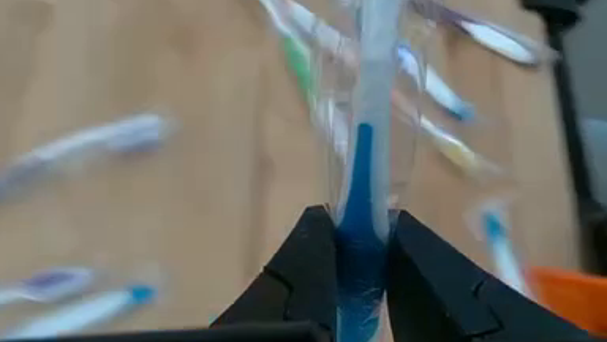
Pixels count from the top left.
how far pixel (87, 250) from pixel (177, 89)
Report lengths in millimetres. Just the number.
112
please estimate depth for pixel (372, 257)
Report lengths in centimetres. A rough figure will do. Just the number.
10
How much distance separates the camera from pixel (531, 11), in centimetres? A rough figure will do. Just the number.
42
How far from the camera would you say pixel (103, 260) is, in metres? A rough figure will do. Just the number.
0.29
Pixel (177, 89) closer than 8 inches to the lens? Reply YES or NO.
NO
